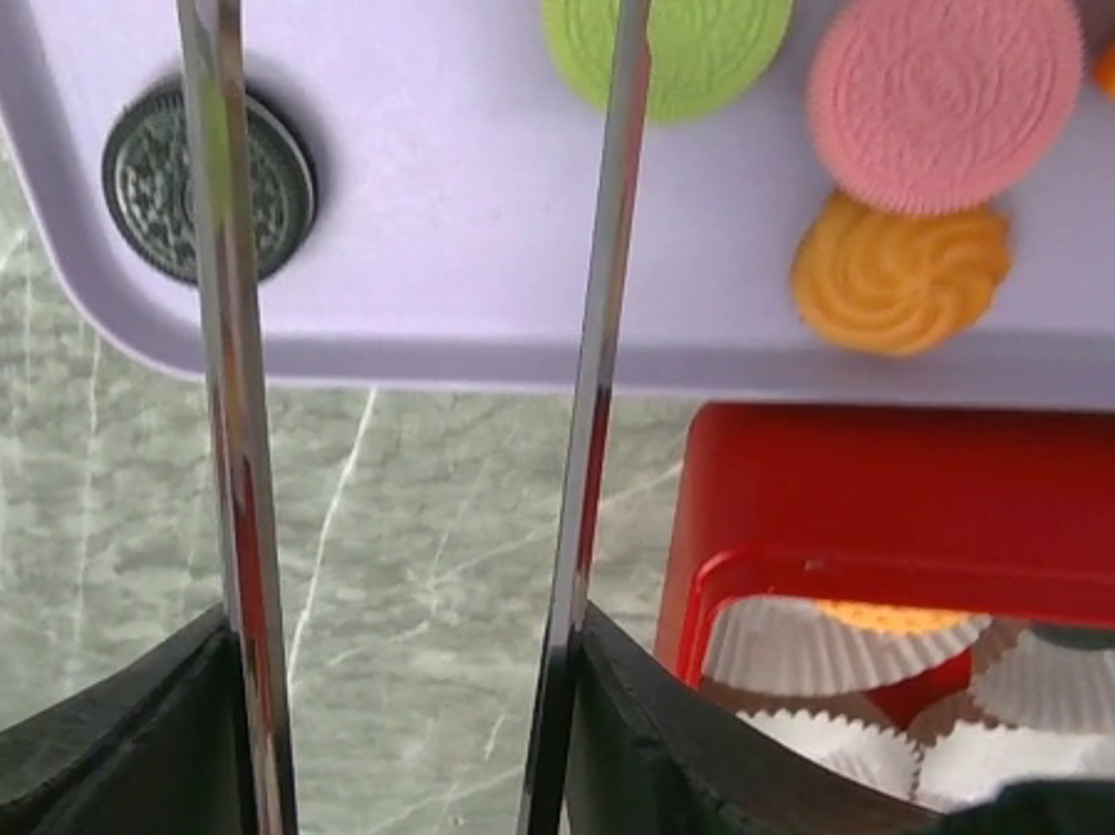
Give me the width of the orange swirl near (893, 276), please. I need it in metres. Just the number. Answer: 0.040
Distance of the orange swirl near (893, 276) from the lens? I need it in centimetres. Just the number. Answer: 19.4
